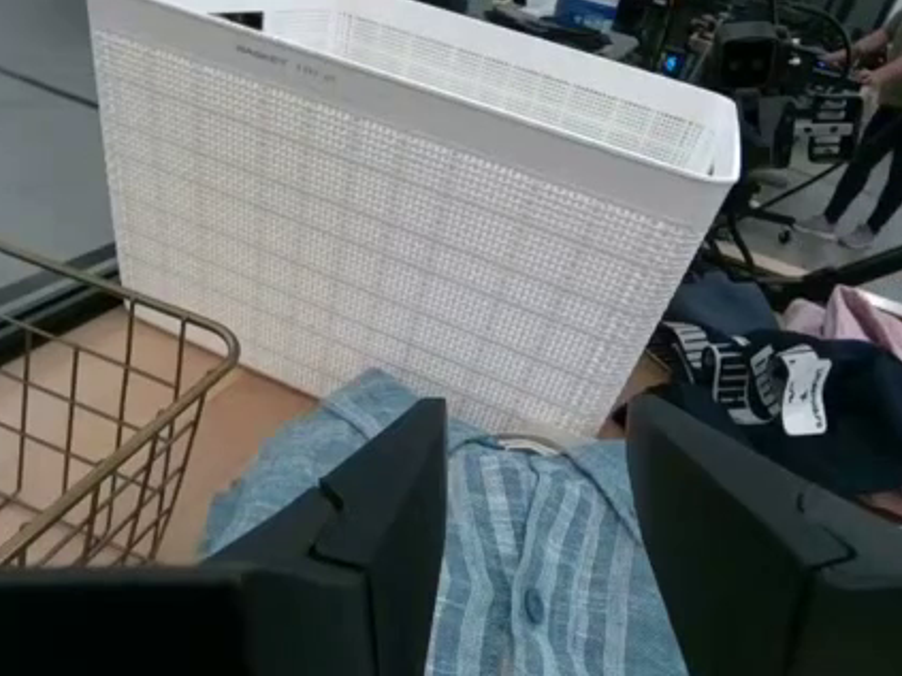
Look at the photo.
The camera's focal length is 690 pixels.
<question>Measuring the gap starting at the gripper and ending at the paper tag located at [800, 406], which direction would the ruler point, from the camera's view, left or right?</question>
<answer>right</answer>
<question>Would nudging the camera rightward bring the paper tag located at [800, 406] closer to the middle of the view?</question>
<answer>yes</answer>
